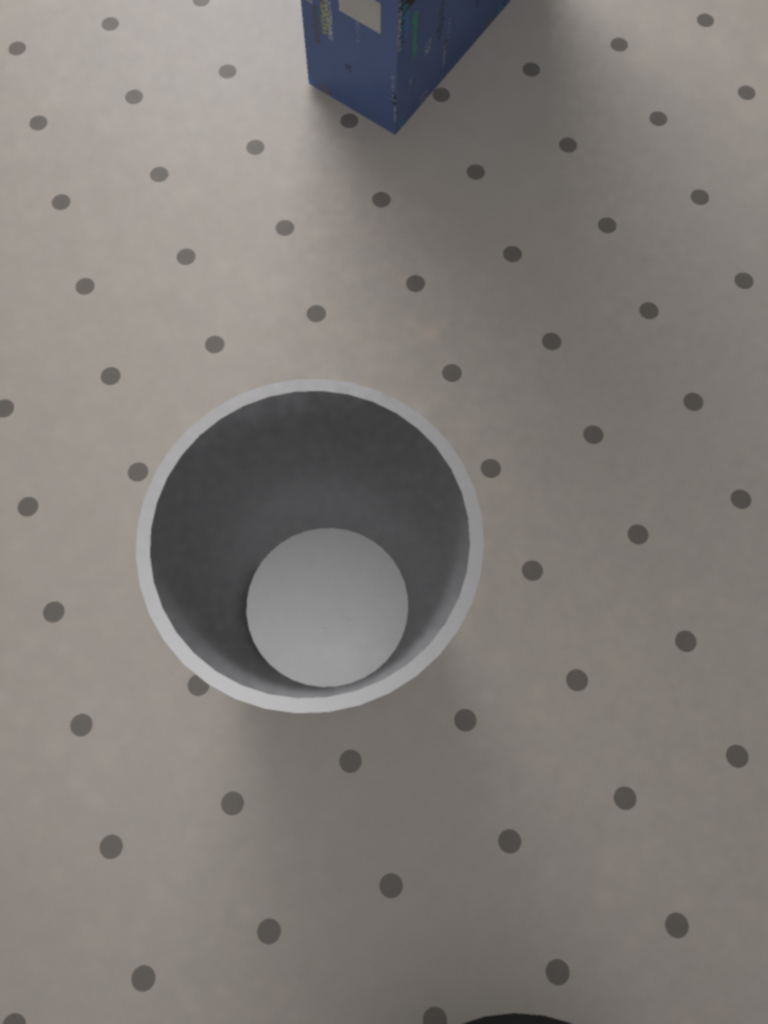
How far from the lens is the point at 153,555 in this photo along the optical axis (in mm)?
204

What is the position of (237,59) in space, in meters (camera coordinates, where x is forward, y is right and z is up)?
(0.336, -0.053, 0.162)

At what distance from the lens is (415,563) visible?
257mm

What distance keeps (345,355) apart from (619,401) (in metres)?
0.088

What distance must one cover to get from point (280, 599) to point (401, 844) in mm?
76

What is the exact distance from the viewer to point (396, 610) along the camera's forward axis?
10.68 inches

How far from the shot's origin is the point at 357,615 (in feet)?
0.888

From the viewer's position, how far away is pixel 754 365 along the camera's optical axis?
11.82 inches

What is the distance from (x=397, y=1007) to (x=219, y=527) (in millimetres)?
133

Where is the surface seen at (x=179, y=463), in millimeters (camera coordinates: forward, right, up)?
(210, -46, 11)

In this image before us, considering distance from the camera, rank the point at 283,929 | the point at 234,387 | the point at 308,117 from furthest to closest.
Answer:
the point at 308,117
the point at 234,387
the point at 283,929

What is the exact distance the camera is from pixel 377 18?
0.283m

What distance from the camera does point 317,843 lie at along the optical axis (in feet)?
0.838

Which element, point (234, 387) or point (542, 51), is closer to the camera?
point (234, 387)

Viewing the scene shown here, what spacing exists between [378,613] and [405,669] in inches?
3.00

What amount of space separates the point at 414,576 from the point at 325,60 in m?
0.181

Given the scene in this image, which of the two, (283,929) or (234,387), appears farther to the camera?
(234,387)

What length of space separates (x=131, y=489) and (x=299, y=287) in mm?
86

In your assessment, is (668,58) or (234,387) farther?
(668,58)

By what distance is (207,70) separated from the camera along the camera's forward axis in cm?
33.5

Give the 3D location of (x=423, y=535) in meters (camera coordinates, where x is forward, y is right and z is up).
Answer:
(0.243, 0.010, -0.006)

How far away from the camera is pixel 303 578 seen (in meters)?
0.274

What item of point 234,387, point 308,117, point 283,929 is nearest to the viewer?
point 283,929
